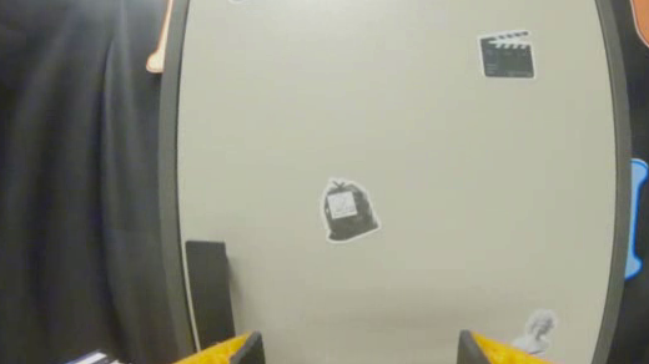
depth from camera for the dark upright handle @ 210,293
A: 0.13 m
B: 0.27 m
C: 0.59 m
B
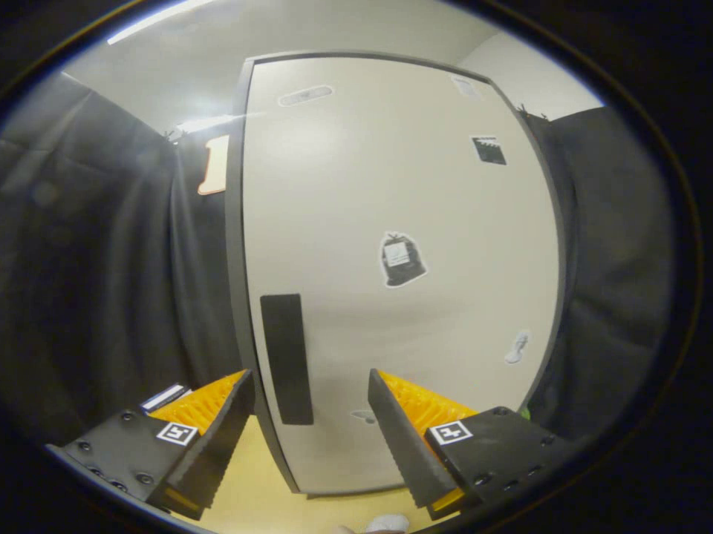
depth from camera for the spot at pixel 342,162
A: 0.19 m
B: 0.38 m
A
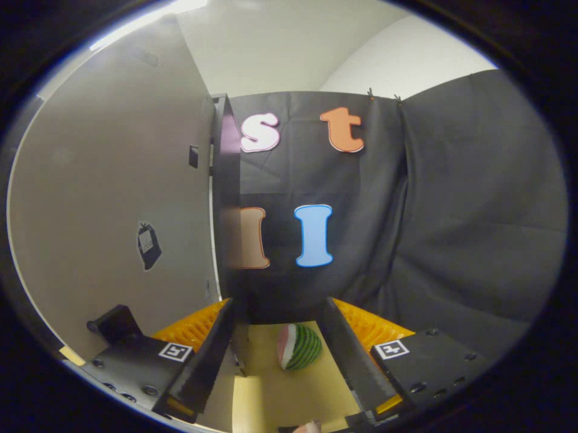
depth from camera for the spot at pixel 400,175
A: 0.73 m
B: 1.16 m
A
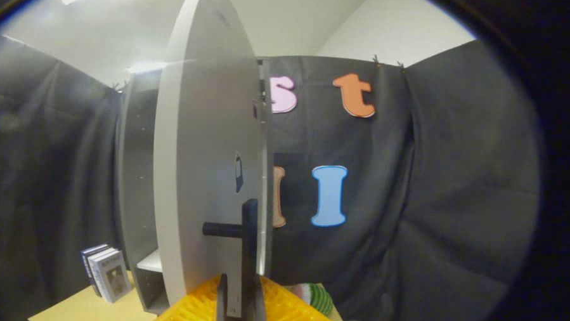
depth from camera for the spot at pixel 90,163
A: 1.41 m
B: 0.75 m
B
